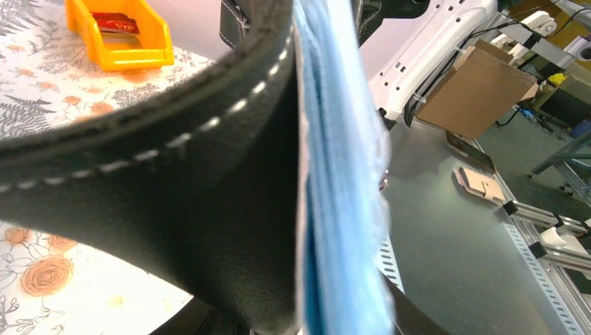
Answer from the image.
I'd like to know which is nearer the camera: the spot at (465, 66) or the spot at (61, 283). The spot at (61, 283)
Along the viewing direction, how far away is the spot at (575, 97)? Approximately 448.7 cm
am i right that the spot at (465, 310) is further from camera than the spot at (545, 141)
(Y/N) N
